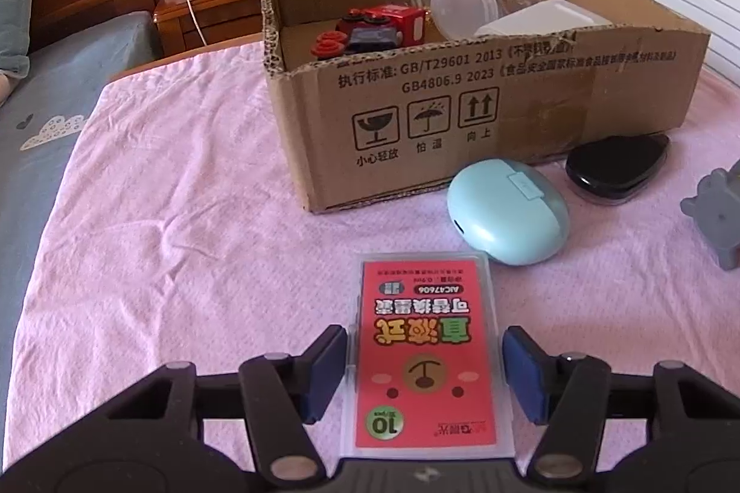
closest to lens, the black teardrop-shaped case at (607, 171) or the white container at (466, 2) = The black teardrop-shaped case
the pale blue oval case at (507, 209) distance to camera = 18.9 centimetres
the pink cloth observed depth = 20.0 centimetres
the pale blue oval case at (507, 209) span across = 5.7 centimetres
